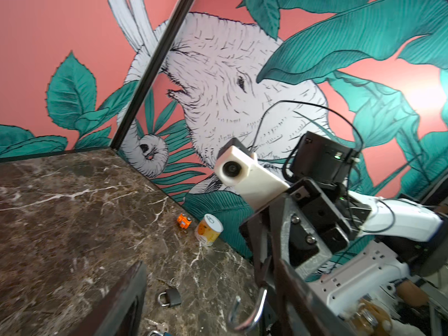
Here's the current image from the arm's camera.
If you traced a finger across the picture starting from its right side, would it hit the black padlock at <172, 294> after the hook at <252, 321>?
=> yes
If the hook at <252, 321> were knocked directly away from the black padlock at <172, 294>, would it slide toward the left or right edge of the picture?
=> right
